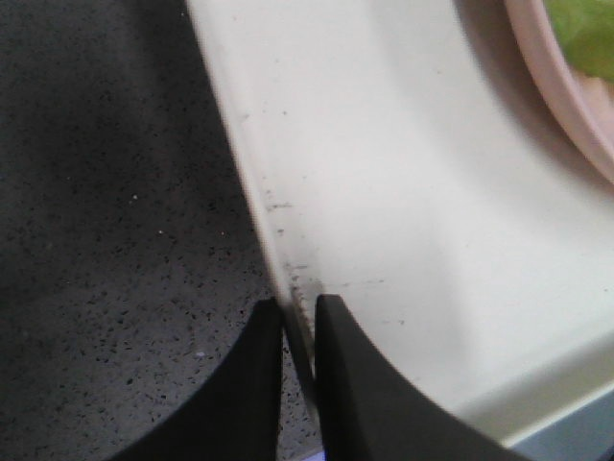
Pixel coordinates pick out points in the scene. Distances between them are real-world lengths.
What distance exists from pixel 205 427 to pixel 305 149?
0.277 ft

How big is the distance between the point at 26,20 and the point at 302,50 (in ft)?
0.602

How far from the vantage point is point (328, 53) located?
135mm

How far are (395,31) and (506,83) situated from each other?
1.66 inches

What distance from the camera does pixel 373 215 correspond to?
136 millimetres

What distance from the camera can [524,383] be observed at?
5.86 inches

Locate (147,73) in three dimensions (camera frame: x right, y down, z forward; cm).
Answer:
(-7.8, -7.1, 25.0)

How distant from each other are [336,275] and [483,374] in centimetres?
5.7

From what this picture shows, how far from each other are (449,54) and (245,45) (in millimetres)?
63

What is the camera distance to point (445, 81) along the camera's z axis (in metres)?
0.146

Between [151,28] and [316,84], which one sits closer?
[316,84]

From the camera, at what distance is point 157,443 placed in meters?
0.061

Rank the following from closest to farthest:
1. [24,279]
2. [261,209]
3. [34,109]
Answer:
[261,209], [24,279], [34,109]

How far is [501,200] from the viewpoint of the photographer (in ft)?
0.493

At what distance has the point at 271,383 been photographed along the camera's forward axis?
0.079 m

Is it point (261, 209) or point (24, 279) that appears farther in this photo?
point (24, 279)

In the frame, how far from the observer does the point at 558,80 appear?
0.143m

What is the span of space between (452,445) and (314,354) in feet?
0.157

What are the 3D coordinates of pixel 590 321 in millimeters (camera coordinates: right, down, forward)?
(98, 38, 158)

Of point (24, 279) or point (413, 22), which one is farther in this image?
point (24, 279)

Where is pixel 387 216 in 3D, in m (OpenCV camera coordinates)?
(0.027, 0.002, 0.138)

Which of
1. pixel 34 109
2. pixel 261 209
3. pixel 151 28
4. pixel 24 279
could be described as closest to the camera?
pixel 261 209

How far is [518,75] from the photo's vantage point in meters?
0.155
